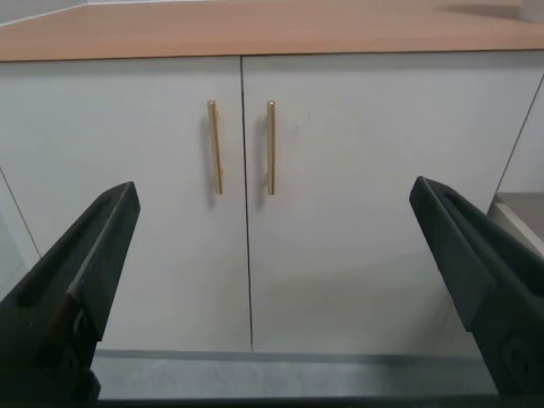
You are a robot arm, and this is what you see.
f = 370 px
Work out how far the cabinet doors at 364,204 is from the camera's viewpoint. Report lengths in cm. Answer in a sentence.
The range from the camera to the cabinet doors at 364,204 is 62.2cm.

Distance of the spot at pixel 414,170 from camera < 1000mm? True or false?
True.

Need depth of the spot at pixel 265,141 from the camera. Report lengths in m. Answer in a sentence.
In camera coordinates, the spot at pixel 265,141 has a depth of 0.552m.

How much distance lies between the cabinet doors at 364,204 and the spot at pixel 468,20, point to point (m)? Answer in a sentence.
The distance from the cabinet doors at 364,204 to the spot at pixel 468,20 is 0.317m.

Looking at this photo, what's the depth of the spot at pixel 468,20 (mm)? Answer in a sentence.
The spot at pixel 468,20 appears at a camera distance of 578mm.

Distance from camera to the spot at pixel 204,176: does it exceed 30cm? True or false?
True.

